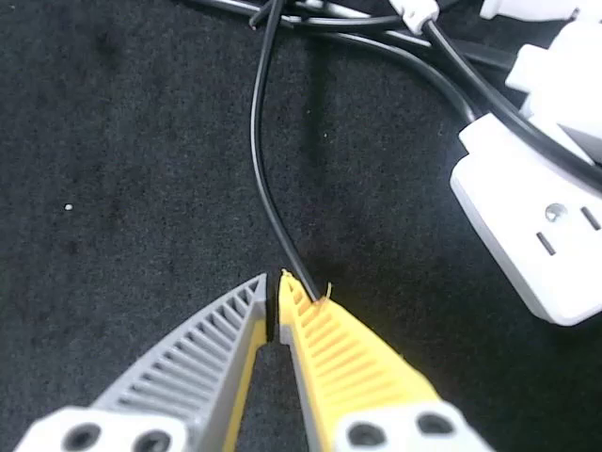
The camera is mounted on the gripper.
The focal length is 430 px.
### What distance separates the spot at (450, 101) from the white socket @ (526, 234) (millimetres)?
About 48 millimeters

### what is distance between the spot at (100, 104) and the spot at (252, 316)
I need it in millimetres.
About 95 millimeters

### does the white socket @ (526, 234) exceed 78 millimeters in distance from the camera
(yes/no)
Yes

### Out of the spot at (252, 316) and the spot at (232, 18), which is closer in?
The spot at (252, 316)

